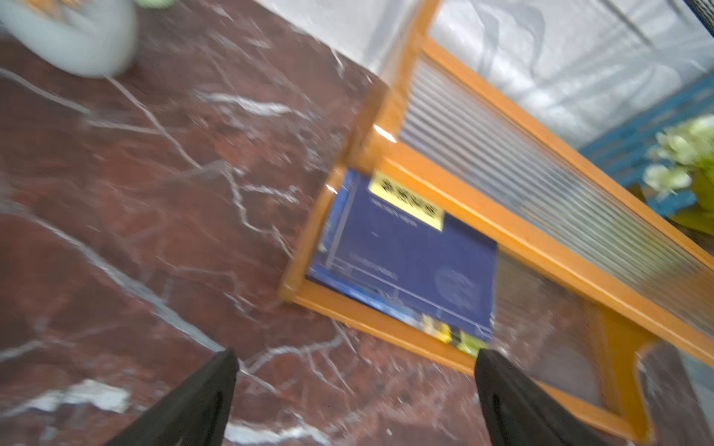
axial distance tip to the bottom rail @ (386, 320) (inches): 4.4
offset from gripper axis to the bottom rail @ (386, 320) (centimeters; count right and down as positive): (3.0, 9.9)
